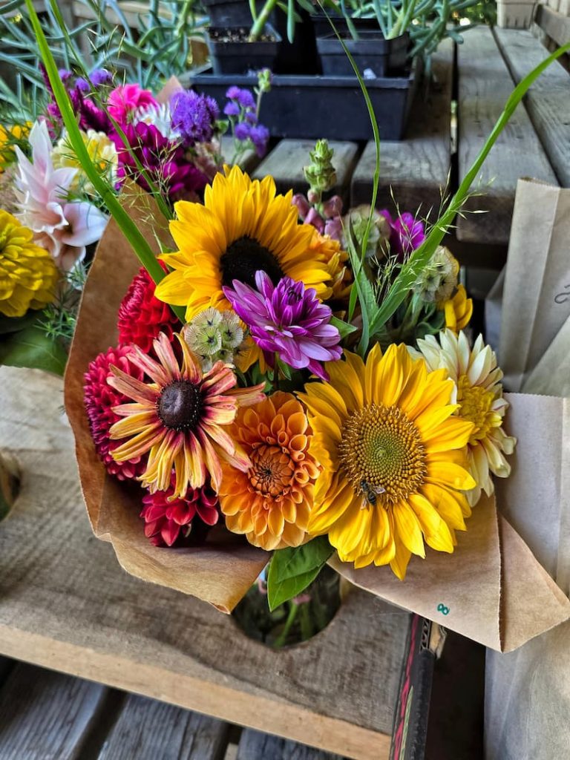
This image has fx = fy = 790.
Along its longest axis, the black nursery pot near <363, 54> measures 11.2 cm.
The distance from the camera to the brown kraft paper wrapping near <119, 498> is 68.4 cm.
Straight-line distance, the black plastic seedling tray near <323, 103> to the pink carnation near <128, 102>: 32.4 cm.
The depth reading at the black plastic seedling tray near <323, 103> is 104.3 cm.
